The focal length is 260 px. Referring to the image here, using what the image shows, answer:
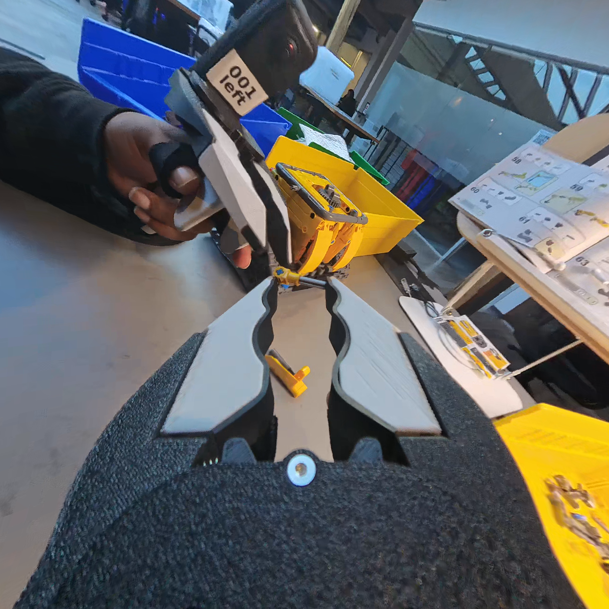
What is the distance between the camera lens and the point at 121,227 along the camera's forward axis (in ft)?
0.83

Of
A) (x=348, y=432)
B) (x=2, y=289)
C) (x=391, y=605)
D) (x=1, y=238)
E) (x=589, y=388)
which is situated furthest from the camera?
(x=589, y=388)

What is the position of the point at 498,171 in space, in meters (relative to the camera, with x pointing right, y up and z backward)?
(0.301, 0.207, -0.396)

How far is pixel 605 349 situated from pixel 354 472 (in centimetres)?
39.5

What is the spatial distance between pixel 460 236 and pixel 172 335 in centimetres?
497.0

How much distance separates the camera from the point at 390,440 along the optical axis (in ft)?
0.21

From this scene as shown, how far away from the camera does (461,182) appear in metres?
3.96

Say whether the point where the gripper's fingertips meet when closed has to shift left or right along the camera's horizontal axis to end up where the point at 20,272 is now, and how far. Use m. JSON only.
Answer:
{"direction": "left", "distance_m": 0.204}

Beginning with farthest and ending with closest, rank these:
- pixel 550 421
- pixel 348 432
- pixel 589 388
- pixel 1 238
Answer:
pixel 589 388
pixel 550 421
pixel 1 238
pixel 348 432

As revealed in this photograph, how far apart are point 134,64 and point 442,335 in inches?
26.08

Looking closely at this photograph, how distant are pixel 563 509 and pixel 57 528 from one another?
0.44 meters

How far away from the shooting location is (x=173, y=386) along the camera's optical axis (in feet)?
0.24

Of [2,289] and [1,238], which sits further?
[1,238]

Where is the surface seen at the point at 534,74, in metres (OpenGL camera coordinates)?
(2.980, 2.980, -3.313)

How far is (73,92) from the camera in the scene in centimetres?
21.9

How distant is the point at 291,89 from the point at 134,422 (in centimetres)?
377.2

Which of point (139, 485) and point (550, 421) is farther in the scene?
point (550, 421)

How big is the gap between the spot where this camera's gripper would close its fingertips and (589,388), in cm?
222.8

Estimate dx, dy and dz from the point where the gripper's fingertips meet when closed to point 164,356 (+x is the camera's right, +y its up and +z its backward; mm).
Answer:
(-106, -54, -41)

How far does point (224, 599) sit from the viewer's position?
0.122ft

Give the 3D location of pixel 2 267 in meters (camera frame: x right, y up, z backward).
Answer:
(-0.213, 0.026, -0.180)

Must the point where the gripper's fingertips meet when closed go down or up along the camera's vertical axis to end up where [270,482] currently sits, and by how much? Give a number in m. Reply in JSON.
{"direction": "down", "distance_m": 0.049}

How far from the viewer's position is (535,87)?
129.90 inches

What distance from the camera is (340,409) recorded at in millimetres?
72

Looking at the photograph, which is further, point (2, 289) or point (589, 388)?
point (589, 388)

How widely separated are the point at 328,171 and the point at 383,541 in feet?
2.02

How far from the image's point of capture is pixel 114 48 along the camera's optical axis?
365mm
